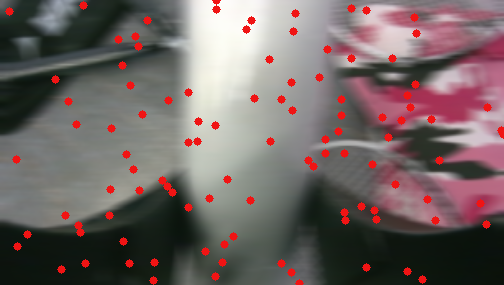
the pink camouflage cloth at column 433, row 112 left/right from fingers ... 0.216 m right
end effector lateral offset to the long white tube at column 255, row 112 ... 0.003 m right
